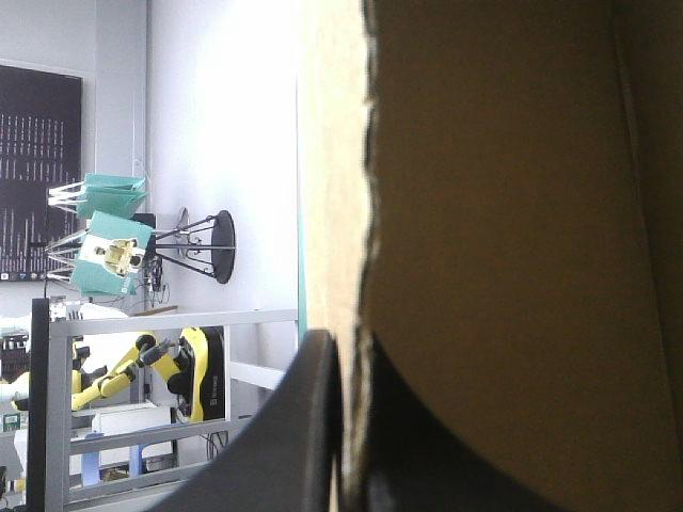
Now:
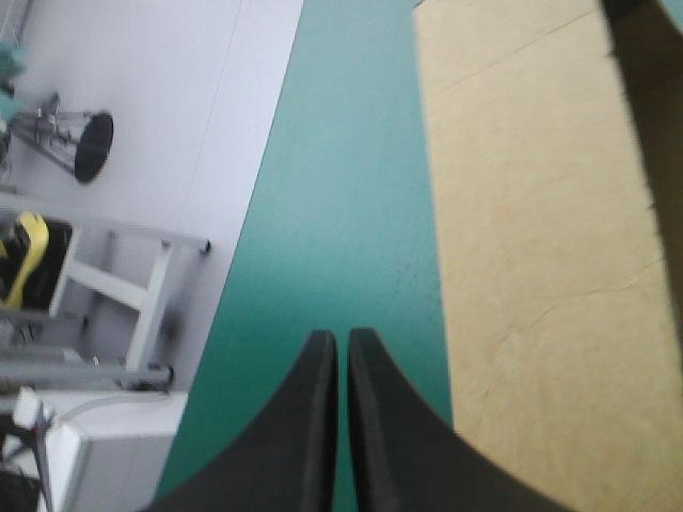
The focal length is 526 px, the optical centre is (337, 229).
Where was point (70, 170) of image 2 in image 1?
[211, 274]
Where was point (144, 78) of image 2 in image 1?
[246, 173]
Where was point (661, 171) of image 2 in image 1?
out of view
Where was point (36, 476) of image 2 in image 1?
out of view
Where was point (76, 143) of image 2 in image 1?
[208, 248]
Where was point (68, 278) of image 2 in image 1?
[231, 378]
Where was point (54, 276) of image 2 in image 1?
[221, 380]
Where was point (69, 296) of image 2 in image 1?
[238, 395]
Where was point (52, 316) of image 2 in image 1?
[228, 416]
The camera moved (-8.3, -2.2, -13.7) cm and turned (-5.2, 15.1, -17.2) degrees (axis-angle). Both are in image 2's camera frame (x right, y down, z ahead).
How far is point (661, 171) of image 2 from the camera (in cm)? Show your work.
Match in image 1: out of view, so can't triangulate
Depth by eye ~ 37.3 cm
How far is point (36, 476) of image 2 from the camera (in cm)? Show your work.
Match in image 1: out of view, so can't triangulate
Depth by eye ~ 141.2 cm
